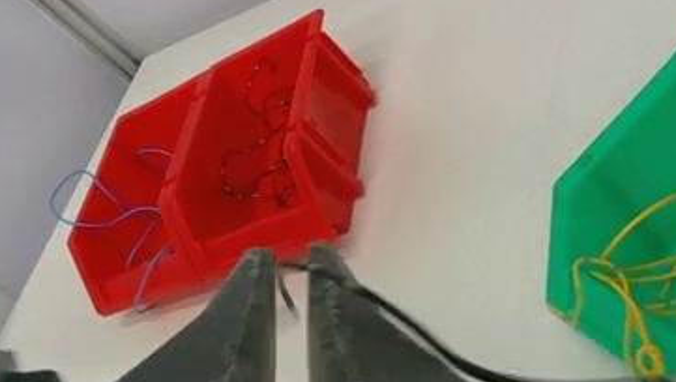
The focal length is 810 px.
Q: Distance from camera: which is greater, pixel (34, 341) or pixel (403, 156)?
A: Farther: pixel (34, 341)
Q: What's the z-distance of pixel (381, 167) from the camera? No need to be exact.
A: It's about 58 centimetres away.
Q: Need depth of pixel (622, 214) from the camera. No need to be exact.
A: Estimated at 37 centimetres.
Q: What's the distance from my viewpoint to pixel (581, 143)? No need to be exact.
A: That's 47 centimetres.
Q: Tell me which of pixel (330, 57) and pixel (47, 330) sits nearer to the lens.
A: It looks like pixel (330, 57) is nearer.
Q: Find the distance between pixel (403, 156) and pixel (581, 143). No need to be exact.
A: That's roughly 13 centimetres.
Q: Please compute the straight-line distance between pixel (47, 330) and pixel (34, 341). No need to be exact.
A: 2 centimetres or so.
